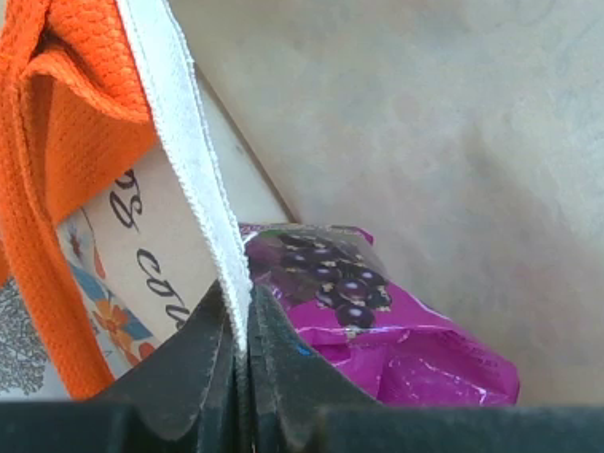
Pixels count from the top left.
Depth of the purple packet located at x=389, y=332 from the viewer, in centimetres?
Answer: 24.2 cm
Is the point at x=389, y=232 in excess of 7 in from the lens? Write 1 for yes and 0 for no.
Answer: 1
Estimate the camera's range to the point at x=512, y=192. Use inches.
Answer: 11.5 in
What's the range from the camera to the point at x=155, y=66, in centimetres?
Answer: 10.1 cm
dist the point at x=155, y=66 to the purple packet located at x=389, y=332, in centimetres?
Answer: 16.6 cm
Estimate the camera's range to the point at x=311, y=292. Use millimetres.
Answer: 249 mm
